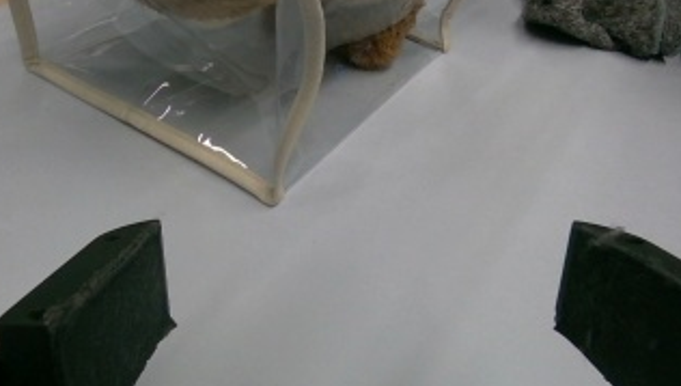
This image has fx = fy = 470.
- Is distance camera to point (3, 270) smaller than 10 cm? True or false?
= False.
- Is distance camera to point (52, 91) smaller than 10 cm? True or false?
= False.
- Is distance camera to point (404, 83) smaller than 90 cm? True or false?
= True.
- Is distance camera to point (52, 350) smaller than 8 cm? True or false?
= True.
